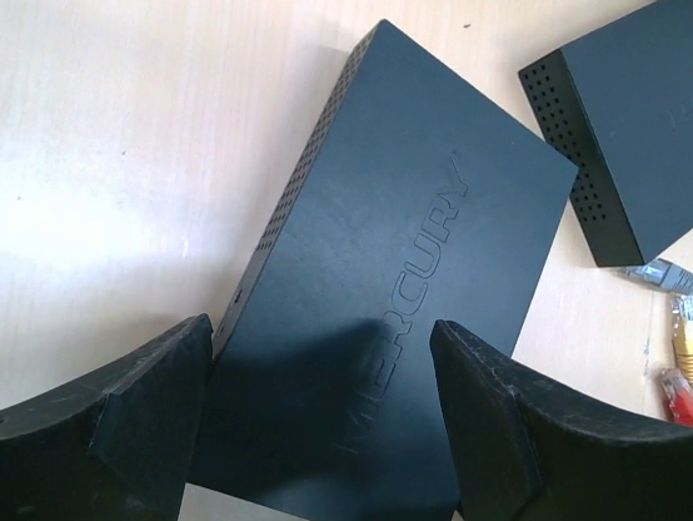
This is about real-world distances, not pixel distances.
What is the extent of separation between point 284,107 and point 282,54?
1.9cm

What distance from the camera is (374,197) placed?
0.162 metres

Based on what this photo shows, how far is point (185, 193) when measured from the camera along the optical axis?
163 millimetres

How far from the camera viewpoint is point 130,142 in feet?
0.514

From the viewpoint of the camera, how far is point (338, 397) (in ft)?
0.499

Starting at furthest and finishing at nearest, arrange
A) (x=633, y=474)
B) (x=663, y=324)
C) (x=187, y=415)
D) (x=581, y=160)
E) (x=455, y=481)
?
(x=663, y=324) > (x=581, y=160) > (x=455, y=481) > (x=187, y=415) > (x=633, y=474)

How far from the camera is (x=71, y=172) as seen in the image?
5.90 inches

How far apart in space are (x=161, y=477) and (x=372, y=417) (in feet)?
0.230

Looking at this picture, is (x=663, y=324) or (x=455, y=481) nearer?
(x=455, y=481)

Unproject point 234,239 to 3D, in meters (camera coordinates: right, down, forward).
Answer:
(-0.038, -0.007, 0.168)

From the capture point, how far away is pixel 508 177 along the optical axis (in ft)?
0.610

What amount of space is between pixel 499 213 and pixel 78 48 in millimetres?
152

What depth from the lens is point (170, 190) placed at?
0.161 meters

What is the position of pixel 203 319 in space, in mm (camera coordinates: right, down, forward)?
(-42, 18, 144)

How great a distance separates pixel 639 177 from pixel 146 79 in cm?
19.9

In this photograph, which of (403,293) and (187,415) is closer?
(187,415)

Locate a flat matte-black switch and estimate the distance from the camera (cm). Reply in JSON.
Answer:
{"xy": [403, 218], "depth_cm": 16.7}

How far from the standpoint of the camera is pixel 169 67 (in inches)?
6.39
